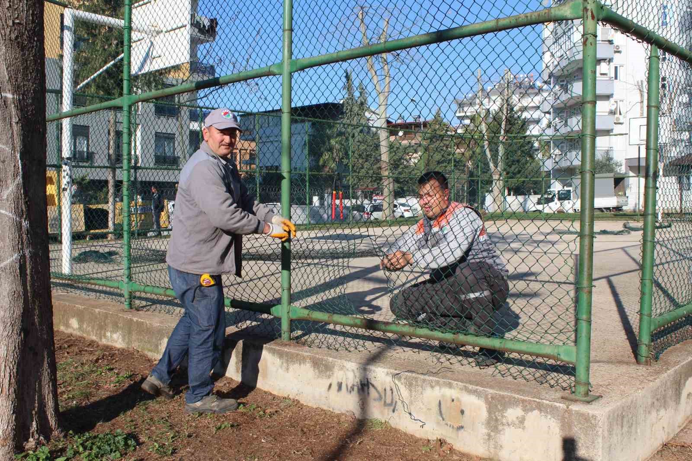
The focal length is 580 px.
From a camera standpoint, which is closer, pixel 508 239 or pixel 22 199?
pixel 22 199

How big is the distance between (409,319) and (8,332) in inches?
93.3

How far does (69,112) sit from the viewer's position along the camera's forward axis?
618 cm

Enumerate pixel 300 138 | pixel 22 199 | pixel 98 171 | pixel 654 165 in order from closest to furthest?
pixel 22 199 < pixel 654 165 < pixel 300 138 < pixel 98 171

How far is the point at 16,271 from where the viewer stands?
2.98 m

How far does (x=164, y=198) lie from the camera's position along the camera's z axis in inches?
448

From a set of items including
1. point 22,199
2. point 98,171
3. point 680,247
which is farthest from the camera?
point 98,171

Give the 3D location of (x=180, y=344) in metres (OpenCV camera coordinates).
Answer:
(-1.09, 0.74, 3.80)

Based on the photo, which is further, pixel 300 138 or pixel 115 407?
pixel 300 138

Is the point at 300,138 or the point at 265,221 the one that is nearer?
the point at 265,221

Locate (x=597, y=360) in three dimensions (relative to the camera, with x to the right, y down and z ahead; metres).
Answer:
(1.59, 0.82, 3.65)

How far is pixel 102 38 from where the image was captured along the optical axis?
48.0 feet

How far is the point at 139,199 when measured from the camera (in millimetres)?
11023

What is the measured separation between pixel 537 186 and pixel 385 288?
10.3ft

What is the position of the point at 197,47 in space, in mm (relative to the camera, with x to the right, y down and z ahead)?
(-1326, -1636, 5191)

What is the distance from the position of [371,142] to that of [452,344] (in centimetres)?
219

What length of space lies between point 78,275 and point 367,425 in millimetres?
4534

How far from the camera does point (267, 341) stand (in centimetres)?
405

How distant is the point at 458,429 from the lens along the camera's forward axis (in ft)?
9.94

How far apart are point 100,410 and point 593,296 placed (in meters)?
5.10

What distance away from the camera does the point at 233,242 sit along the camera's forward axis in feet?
12.1

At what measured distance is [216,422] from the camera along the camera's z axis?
11.5 feet

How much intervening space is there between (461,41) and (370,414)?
2.19 metres
